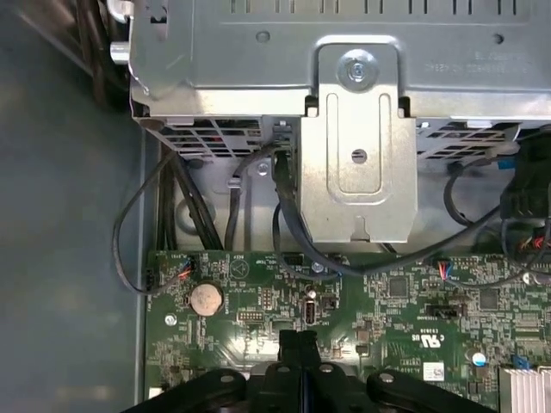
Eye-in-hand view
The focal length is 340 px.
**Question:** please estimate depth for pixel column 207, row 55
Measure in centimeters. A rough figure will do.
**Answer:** Around 14 centimeters.

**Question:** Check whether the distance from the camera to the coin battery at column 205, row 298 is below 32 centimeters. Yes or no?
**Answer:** yes

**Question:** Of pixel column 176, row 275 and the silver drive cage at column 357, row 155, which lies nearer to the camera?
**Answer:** That would be the silver drive cage at column 357, row 155.

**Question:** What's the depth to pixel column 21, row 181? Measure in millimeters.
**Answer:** Its depth is about 113 millimeters.

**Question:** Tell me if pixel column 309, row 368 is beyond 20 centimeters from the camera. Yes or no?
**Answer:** no

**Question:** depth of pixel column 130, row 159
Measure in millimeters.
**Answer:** Approximately 200 millimeters.

